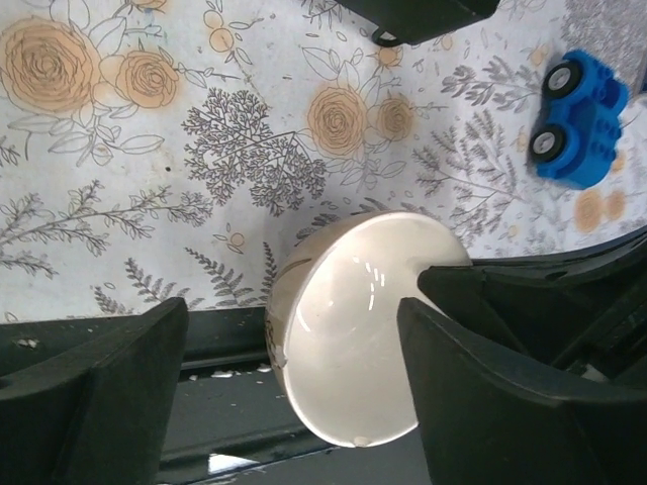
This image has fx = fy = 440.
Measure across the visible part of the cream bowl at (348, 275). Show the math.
Physical span: about 10.8 cm
Opposite edges: (317, 435), (393, 211)
Apparent span = sqrt((393 - 317)^2 + (435 - 211)^2) = 237 px
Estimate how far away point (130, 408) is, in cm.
9.8
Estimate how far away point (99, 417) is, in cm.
8.3
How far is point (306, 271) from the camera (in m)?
0.182
